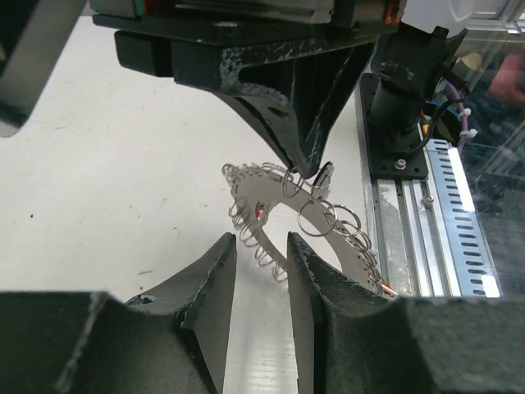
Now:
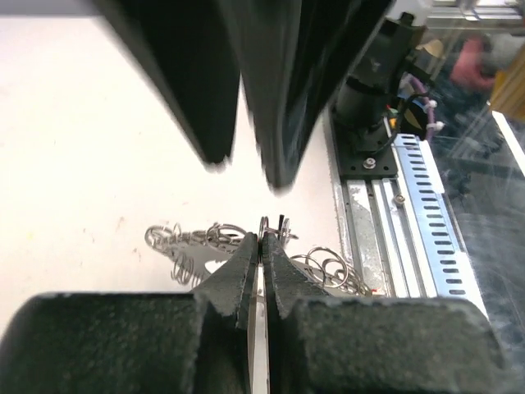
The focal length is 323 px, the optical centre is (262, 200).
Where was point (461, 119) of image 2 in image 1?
[495, 128]
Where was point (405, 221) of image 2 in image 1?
[433, 221]
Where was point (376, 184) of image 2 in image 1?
[405, 184]
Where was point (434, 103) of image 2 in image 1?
[469, 111]
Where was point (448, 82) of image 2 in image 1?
[484, 93]
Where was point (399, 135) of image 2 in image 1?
[431, 140]
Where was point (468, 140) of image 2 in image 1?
[501, 148]
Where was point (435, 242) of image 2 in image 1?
[462, 243]
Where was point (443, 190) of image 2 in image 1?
[472, 195]
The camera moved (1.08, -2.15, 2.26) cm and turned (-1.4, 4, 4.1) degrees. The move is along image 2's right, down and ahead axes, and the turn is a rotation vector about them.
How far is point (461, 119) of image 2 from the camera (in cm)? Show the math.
Match in image 1: (495, 128)
Lens distortion: small
With the camera's turn undone = (495, 128) rotated by (1.4, -4, -4.1) degrees = (458, 108)
Shift in y = 108 - 119 = -11 px
Pixels from centre = 108 - 200 = -92 px
Depth = (focal length * move down - pixels from centre * move ahead) / shift = (323 * (-2.15) - (-92) * 2.26) / (-11) = (-694.45 - (-207.92)) / (-11) = -486.53 / (-11) = 44.2 cm
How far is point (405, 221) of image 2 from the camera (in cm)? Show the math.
Match in image 1: (433, 221)
Lens distortion: small
With the camera's turn undone = (433, 221) rotated by (1.4, -4, -4.1) degrees = (406, 201)
Shift in y = 201 - 221 = -20 px
Pixels from centre = 201 - 200 = 1 px
Depth = (focal length * move down - pixels from centre * move ahead) / shift = (323 * (-2.15) - 1 * 2.26) / (-20) = (-694.45 - 2.26) / (-20) = -696.71 / (-20) = 34.8 cm
